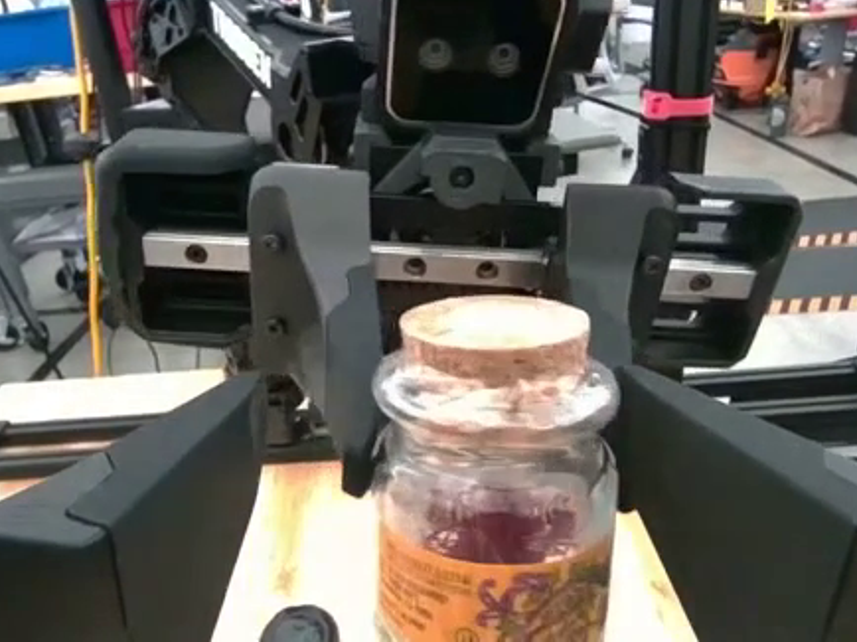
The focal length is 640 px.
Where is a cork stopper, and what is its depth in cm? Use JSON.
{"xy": [500, 342], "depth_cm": 9.3}
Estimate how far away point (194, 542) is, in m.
0.077
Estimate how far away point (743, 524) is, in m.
0.072
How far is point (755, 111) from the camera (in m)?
4.645
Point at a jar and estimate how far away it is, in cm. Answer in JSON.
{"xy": [494, 394], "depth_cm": 9.1}
